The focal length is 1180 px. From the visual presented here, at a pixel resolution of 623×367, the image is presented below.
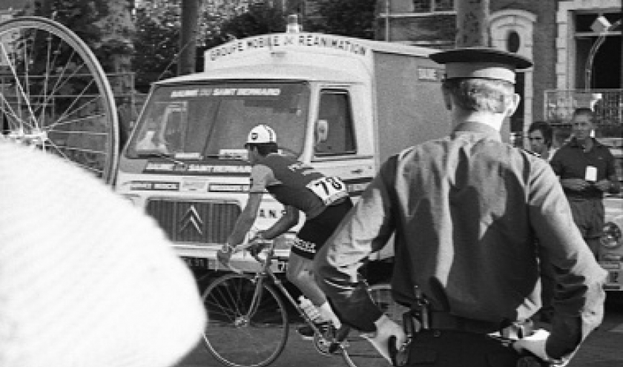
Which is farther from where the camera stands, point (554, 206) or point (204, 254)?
point (204, 254)

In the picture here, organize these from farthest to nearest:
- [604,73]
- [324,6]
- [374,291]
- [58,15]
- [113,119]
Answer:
[324,6] > [604,73] > [58,15] > [113,119] > [374,291]

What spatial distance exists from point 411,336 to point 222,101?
23.8ft

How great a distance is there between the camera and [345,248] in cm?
365

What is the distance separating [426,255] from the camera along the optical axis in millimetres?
3584

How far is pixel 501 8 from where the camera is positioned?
1175 inches

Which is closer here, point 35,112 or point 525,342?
point 525,342

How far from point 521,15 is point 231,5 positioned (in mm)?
9625

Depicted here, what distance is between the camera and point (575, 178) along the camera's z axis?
10.2m

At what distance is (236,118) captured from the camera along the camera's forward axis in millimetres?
10648

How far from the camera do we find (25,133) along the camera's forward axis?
28.5 ft

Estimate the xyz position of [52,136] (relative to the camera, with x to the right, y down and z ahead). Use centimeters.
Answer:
(-204, -37, 929)

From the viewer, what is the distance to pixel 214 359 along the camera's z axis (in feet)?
29.0

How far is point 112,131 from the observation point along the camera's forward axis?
30.2ft

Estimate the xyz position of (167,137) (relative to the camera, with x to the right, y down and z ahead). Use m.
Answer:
(-1.33, -0.43, 10.94)

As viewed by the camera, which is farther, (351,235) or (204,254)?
(204,254)

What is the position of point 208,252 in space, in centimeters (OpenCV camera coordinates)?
(-91, 61, 1038)

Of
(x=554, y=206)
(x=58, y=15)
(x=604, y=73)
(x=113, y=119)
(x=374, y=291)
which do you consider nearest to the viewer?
(x=554, y=206)

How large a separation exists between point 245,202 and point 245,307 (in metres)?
1.66

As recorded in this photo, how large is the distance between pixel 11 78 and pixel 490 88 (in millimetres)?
6944

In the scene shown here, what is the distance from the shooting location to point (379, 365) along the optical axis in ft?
26.3

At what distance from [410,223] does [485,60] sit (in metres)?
0.63

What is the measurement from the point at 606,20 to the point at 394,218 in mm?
25531
